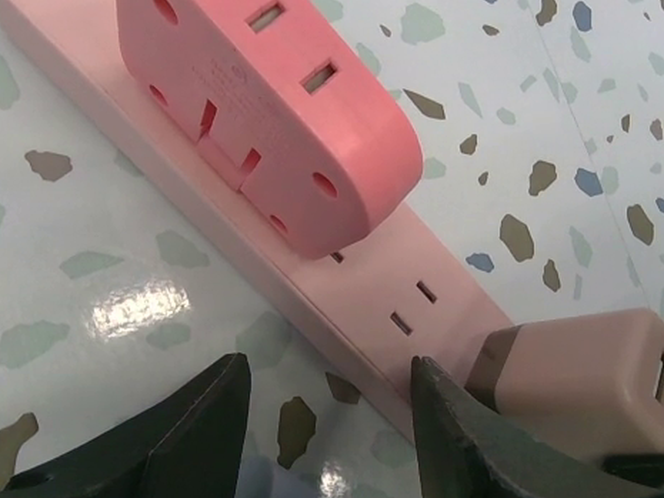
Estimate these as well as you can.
[INFO] proximity winner the adapter at column 250, row 86 vs the pink strip at column 379, row 293: adapter
[INFO] farther from lens, the surface at column 480, row 368 or the surface at column 346, row 150: surface at column 480, row 368
[INFO] the surface at column 159, row 333 observed depth (centimetres): 16
[INFO] camera-to-surface at column 267, row 107 distance (centimetres): 10
[INFO] farther from viewpoint the surface at column 530, row 378 vs the surface at column 483, row 447: surface at column 530, row 378
[INFO] distance camera to the surface at column 540, row 230 (centimetres): 22
